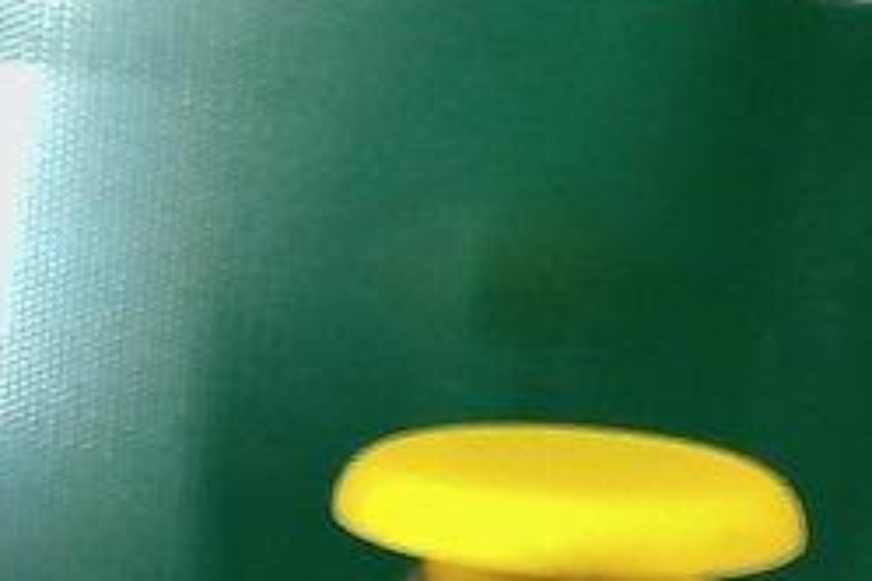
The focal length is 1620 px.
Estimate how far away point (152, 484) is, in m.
0.19
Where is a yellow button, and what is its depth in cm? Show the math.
Position in the image: (551, 530)
Endpoints: (336, 518), (805, 547)
Span in the image = sqrt((805 - 336)**2 + (547 - 518)**2) = 470 px
True span ~ 4.2 cm
Distance from the camera = focal length * true span / span in the image = 1620 * 4.2 / 470 = 14.5 cm
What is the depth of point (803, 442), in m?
0.19
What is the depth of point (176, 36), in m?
0.18
